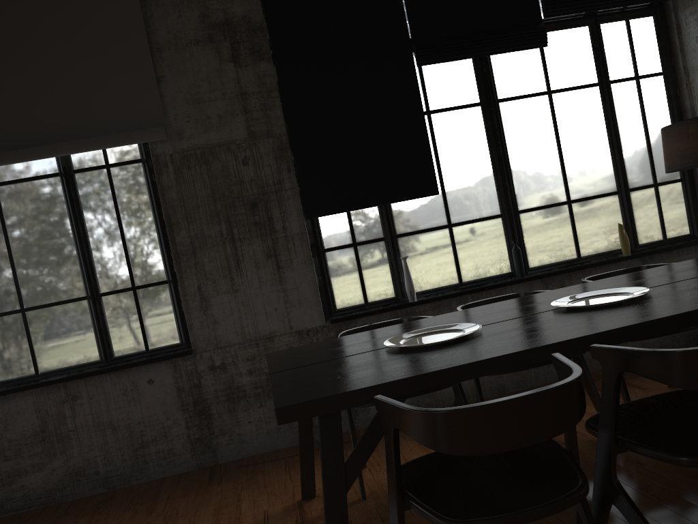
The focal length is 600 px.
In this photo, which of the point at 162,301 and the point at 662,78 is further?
the point at 662,78

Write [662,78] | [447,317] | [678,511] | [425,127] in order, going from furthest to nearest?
[662,78], [425,127], [447,317], [678,511]

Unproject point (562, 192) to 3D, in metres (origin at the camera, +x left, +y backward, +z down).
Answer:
(-2.00, -5.67, -0.84)

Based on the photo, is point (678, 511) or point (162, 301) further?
point (162, 301)

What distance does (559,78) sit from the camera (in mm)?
5642

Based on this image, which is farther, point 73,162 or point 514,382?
point 514,382

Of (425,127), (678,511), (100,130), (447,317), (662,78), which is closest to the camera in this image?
(678,511)

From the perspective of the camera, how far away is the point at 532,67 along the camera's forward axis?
5.60 m

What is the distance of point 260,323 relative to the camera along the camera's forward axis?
5143 mm

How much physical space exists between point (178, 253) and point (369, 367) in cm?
276

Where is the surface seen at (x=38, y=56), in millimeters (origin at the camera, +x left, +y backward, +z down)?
(2466, -4799, -1787)

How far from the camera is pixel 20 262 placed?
4931 millimetres

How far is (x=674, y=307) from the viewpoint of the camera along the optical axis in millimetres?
2784

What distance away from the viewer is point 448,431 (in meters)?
1.94

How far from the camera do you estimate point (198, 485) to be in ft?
15.4

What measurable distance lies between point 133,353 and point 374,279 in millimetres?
2155

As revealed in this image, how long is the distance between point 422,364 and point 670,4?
5.07m

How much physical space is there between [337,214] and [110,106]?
2047mm

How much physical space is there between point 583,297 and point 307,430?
1.89 meters

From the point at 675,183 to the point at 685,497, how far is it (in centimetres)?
376

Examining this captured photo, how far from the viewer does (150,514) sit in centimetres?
428

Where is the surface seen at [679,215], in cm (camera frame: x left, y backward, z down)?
(-321, -586, -64)

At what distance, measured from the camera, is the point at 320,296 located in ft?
17.5
